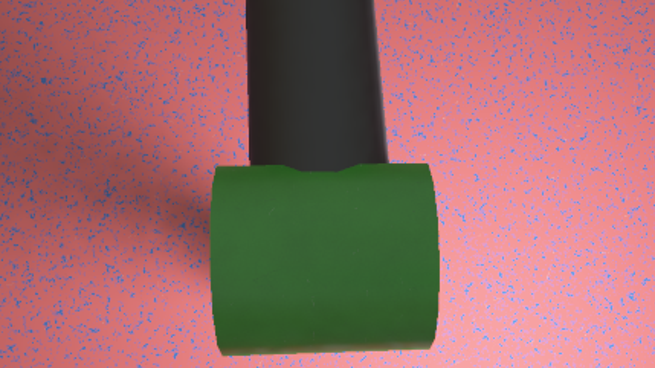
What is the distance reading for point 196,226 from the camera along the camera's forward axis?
3.666 ft

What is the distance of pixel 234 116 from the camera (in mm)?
1149

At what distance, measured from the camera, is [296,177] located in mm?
341

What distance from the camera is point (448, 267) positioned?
43.65 inches

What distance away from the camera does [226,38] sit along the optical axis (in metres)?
1.17

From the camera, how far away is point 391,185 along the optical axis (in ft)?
1.10

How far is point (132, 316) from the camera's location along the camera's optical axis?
1092mm

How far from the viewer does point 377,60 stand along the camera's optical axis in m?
0.40

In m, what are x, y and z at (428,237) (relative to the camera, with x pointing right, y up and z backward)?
(0.039, -0.020, -0.324)

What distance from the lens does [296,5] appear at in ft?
1.25
